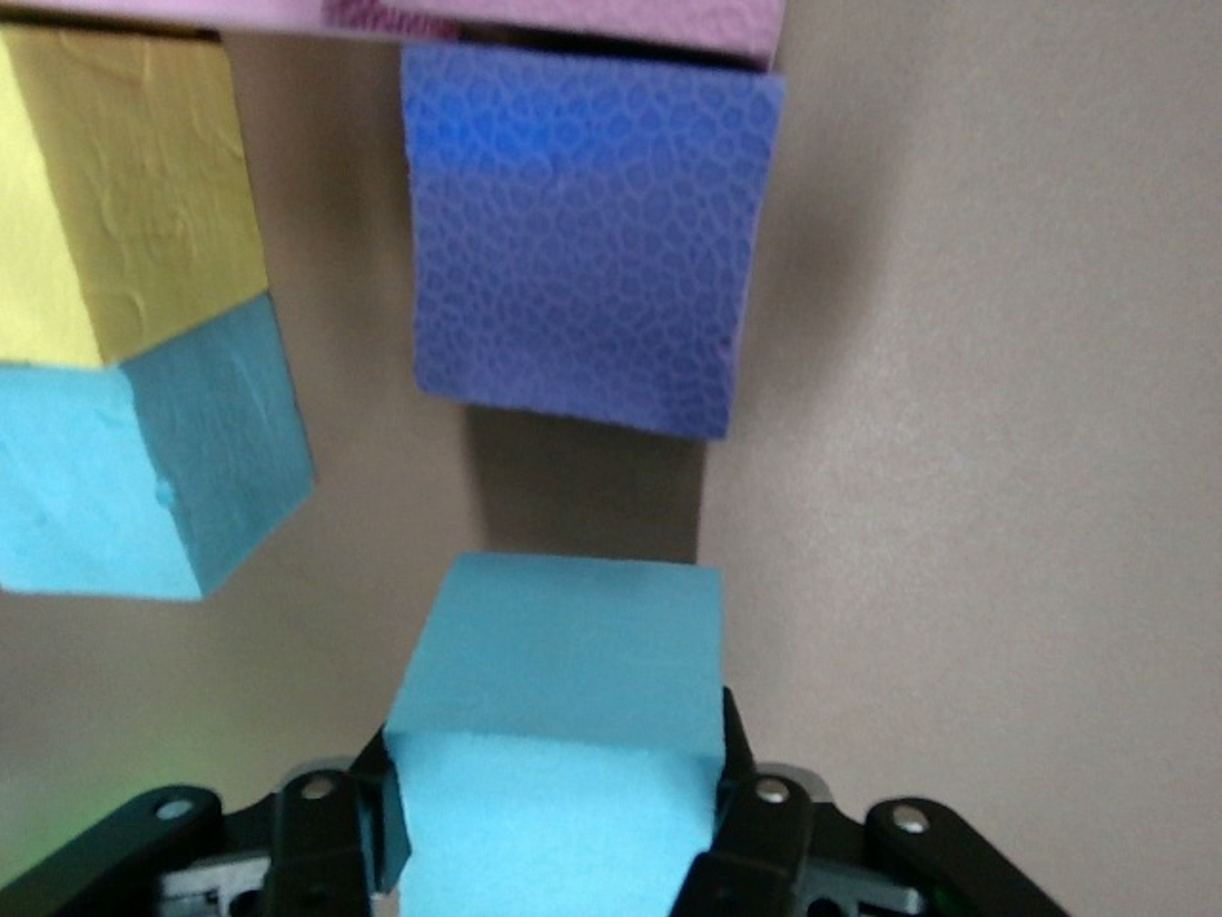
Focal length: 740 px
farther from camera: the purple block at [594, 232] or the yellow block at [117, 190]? The yellow block
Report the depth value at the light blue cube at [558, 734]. 5.0in
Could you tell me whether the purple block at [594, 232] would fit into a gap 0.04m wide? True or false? False
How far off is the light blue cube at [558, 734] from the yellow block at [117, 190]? 5.4in
